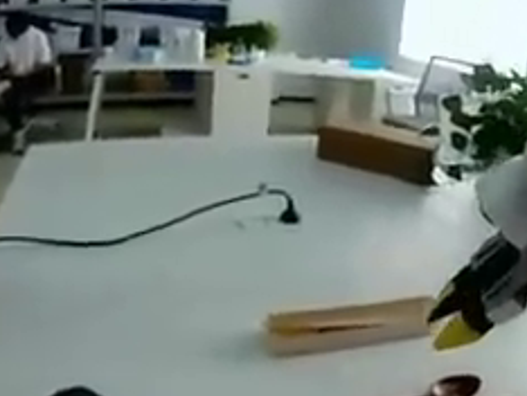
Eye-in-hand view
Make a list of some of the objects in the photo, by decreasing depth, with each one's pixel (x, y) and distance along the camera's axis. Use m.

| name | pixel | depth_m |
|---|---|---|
| white storage bin | [64, 39] | 4.856 |
| green potted plant | [260, 34] | 3.333 |
| brown cardboard box | [379, 149] | 1.157 |

